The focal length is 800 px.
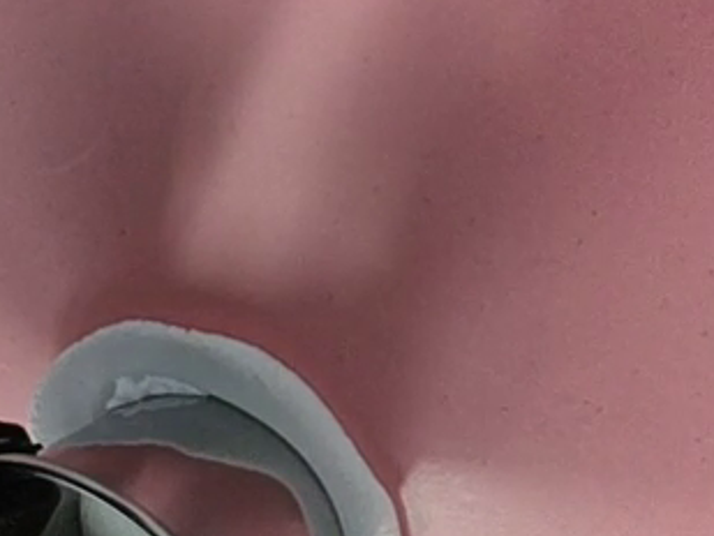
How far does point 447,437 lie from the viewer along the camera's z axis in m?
0.112

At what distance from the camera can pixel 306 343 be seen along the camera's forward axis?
0.113 meters

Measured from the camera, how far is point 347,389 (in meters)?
0.114

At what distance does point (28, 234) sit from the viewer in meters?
0.122

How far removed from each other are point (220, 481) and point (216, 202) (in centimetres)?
3.9

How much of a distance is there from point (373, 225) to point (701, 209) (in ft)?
0.139

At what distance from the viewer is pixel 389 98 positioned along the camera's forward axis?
0.324 feet

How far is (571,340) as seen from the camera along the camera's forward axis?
102 millimetres

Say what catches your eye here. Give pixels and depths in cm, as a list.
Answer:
- pink board (527, 38): 9.2 cm

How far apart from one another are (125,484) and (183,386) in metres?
0.025

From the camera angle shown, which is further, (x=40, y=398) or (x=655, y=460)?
(x=40, y=398)

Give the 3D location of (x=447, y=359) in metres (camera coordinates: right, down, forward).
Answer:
(0.012, 0.012, 0.108)

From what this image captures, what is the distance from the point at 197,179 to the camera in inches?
4.33

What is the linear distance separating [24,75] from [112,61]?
0.055ft

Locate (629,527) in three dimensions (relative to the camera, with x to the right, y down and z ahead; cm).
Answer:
(4.0, 3.8, 10.8)

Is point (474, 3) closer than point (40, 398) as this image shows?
Yes

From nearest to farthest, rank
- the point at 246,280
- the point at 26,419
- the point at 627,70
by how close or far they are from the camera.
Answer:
the point at 627,70 → the point at 246,280 → the point at 26,419

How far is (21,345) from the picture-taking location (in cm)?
13.0
